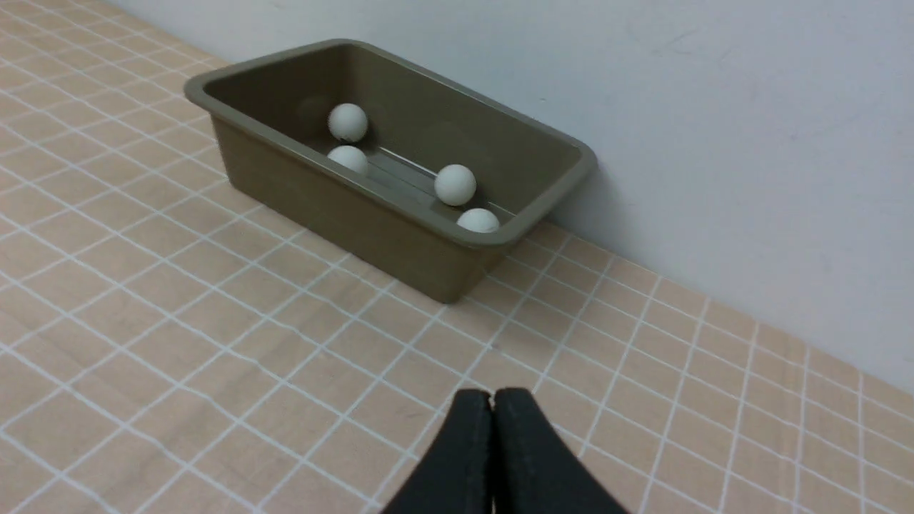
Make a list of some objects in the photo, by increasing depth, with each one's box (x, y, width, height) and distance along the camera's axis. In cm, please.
white ball: [457, 208, 43, 25], 56.0 cm
brown plastic bin: [185, 40, 411, 263], 60.5 cm
white ball: [434, 164, 42, 42], 61.8 cm
white ball: [328, 146, 40, 28], 62.2 cm
white ball: [328, 104, 40, 39], 66.1 cm

